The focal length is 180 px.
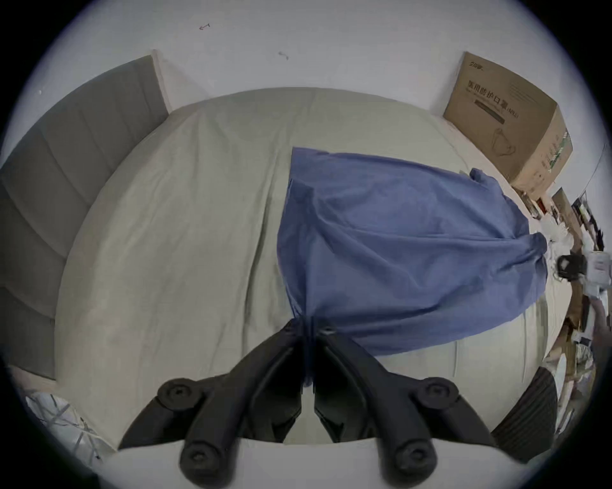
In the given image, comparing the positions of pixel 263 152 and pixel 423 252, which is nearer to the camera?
pixel 423 252

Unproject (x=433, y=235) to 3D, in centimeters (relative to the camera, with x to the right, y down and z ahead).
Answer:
(17.3, -1.4, 20.8)

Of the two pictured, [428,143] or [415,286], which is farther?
[428,143]

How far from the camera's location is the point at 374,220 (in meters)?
0.219

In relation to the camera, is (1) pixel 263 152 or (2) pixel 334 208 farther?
(1) pixel 263 152

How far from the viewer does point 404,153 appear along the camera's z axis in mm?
339

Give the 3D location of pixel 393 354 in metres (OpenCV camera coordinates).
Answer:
(0.087, 0.109, 0.146)

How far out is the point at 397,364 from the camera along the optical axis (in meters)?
0.142

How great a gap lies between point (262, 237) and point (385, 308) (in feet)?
0.525

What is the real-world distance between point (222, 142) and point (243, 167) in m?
0.133

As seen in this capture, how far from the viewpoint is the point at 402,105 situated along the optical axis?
0.601 m

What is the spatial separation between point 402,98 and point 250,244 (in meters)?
1.056

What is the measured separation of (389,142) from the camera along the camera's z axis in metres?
0.358

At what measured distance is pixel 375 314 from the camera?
162 millimetres

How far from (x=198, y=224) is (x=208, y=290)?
0.328 feet

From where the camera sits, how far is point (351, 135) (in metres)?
0.358

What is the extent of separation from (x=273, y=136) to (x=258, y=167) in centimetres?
11.7

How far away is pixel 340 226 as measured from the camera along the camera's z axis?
0.686ft

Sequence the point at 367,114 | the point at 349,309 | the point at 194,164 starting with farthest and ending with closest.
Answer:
1. the point at 367,114
2. the point at 194,164
3. the point at 349,309

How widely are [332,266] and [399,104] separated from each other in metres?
0.890

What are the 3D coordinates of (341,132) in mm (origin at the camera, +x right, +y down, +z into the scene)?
(82, -259, 361)

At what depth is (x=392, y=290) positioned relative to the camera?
17.4cm

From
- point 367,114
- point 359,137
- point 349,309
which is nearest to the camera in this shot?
point 349,309
